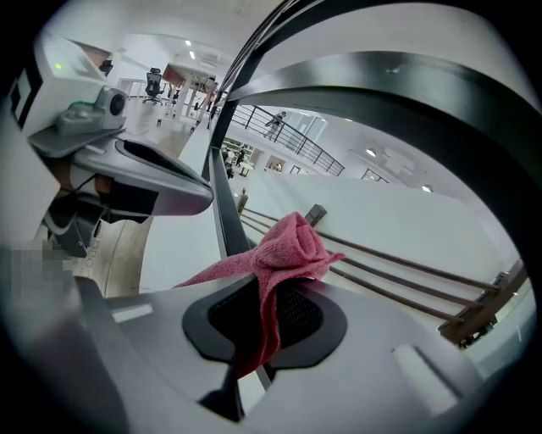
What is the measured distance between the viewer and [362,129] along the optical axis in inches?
167.46

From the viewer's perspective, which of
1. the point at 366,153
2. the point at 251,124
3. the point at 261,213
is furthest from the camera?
the point at 366,153

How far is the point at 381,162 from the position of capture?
4.250 meters

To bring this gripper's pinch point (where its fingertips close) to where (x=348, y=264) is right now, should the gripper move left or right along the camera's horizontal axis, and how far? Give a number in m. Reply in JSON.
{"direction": "right", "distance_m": 0.804}

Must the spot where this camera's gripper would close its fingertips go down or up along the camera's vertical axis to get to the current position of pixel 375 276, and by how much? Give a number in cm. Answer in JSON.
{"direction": "down", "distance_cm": 54.6}

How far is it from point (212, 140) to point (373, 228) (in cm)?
138.4

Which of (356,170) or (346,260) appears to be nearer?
(346,260)

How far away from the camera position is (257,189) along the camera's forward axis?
2.880 m

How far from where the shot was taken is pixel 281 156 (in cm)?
451.5

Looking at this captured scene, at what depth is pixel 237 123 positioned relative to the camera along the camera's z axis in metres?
3.540

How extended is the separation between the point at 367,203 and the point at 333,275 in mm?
842

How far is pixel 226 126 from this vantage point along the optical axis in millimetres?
333

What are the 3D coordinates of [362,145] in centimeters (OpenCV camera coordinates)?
(449.8, -320.5, 504.2)

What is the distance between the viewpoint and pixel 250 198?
310.4cm

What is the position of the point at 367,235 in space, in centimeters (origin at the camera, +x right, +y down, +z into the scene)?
(93.0, 23.2, 105.2)

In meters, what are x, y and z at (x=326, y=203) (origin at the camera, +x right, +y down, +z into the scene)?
(0.679, -0.089, 1.480)

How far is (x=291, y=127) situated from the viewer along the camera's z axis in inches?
159.17

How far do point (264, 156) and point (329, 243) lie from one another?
4035 mm

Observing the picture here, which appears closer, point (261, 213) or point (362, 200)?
point (362, 200)

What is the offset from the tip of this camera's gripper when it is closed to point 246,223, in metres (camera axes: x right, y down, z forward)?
(-0.538, 0.227, 2.798)

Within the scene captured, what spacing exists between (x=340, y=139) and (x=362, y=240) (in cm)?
576.5

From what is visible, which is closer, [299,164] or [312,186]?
[312,186]

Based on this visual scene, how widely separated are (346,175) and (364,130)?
255.5 centimetres

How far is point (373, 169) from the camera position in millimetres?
5014

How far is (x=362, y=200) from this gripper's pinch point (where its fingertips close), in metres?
1.404

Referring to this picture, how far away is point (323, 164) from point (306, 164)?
1.167m

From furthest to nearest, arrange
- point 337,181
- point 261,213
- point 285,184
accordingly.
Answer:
point 261,213
point 285,184
point 337,181
